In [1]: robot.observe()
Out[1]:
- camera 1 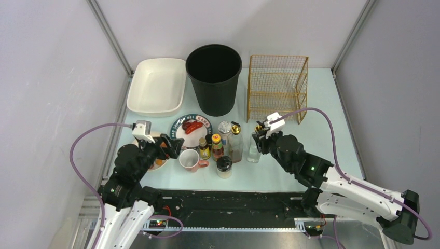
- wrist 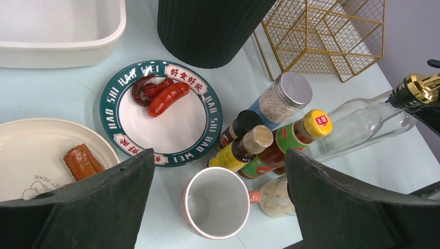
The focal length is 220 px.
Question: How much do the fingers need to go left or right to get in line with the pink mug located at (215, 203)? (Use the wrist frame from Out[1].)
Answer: Left 0.007 meters

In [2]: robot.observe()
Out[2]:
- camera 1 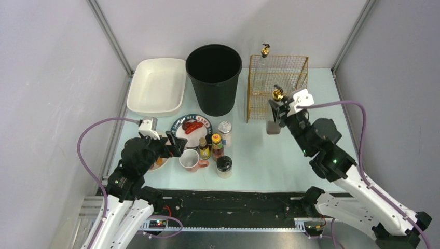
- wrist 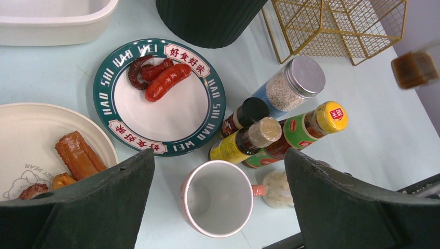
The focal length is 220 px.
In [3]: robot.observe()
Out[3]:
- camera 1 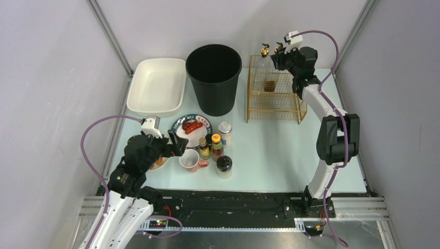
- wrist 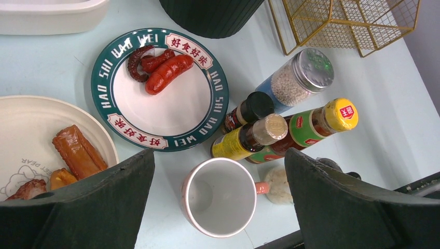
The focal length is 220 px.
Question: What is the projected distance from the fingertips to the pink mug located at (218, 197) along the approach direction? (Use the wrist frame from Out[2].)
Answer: 0.041 meters

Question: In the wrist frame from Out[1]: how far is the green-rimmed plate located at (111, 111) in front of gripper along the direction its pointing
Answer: 0.156 meters

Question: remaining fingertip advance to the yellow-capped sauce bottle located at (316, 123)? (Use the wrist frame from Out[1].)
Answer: 0.078 meters

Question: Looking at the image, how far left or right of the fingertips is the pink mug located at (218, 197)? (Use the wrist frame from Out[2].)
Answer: Left 0.003 meters

